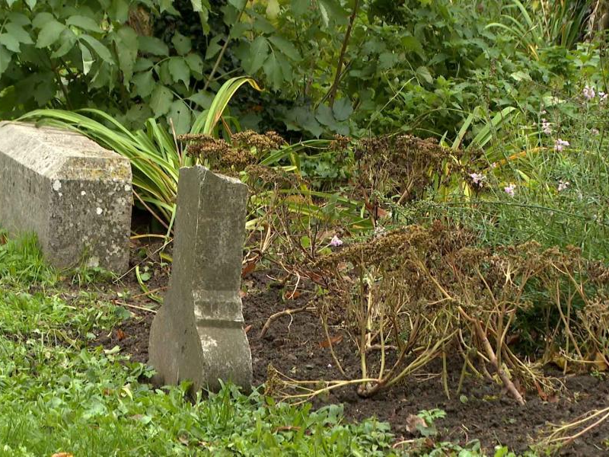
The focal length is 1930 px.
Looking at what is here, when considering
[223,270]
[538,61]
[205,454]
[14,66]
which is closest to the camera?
[205,454]

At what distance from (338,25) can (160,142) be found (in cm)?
191

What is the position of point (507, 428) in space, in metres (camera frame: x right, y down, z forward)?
(0.70, 0.69, 6.60)

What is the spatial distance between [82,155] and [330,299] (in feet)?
8.71

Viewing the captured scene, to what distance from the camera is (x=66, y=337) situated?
853cm

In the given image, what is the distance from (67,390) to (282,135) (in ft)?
20.4

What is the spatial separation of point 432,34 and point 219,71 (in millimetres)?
2116

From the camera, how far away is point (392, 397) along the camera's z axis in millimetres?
7256

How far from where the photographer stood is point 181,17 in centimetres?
1271

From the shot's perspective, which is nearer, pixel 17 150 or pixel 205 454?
pixel 205 454

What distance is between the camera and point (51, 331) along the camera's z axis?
859cm

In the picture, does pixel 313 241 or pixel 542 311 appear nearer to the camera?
pixel 542 311

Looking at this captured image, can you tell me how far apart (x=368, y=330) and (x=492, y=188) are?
6.23ft

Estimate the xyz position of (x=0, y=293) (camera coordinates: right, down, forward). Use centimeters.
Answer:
(-145, 31, 922)

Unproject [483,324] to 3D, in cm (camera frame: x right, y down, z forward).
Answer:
(70, 38, 755)

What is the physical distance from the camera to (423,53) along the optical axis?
14.2 metres

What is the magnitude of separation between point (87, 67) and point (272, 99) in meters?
2.29

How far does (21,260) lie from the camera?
992 centimetres

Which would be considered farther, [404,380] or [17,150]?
[17,150]

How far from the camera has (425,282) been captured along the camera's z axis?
23.1 ft

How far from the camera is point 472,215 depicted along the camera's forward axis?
28.2 feet

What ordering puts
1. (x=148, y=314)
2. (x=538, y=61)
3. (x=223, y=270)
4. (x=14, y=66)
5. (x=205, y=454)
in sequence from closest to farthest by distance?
(x=205, y=454)
(x=223, y=270)
(x=148, y=314)
(x=14, y=66)
(x=538, y=61)

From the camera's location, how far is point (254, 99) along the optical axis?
13308 mm
